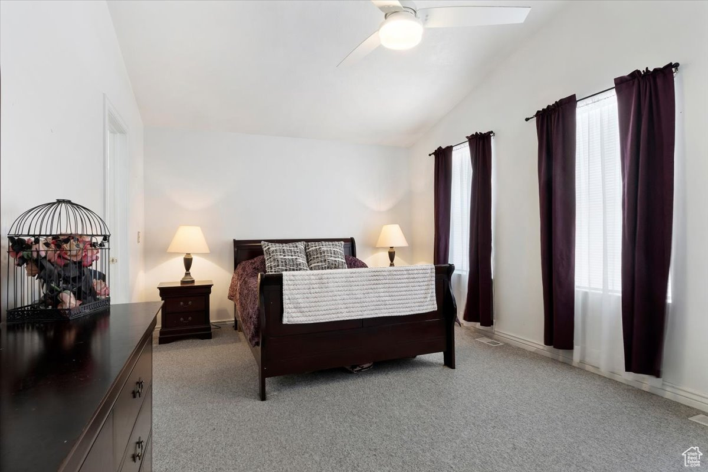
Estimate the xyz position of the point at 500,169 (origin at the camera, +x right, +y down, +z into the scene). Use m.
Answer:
(1.52, -0.69, 3.67)

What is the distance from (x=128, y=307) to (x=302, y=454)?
42.6 inches

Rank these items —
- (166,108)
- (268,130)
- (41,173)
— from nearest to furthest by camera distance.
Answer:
(41,173) < (166,108) < (268,130)

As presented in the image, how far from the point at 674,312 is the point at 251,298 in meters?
2.89

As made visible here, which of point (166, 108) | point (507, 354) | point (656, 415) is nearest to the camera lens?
point (656, 415)

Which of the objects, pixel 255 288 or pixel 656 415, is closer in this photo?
pixel 656 415

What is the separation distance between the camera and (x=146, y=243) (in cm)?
404

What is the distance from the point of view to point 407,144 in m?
5.25

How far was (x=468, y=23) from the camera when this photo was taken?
2088 mm

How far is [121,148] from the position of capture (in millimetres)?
3100

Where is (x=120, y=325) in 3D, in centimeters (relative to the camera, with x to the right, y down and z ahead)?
(-69, 26, 104)

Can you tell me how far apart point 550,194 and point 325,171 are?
2816mm

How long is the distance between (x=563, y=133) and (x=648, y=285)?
4.37ft

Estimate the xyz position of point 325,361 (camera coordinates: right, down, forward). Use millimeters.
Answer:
(-204, 893, 2520)

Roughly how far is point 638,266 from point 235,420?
2749mm

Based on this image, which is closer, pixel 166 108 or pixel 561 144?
pixel 561 144

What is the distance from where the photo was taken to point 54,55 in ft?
5.13

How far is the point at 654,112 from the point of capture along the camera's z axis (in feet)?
7.59

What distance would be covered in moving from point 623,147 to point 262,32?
2887mm

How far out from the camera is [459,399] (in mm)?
2293

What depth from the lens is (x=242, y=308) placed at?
311 cm

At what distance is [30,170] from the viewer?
4.44 feet
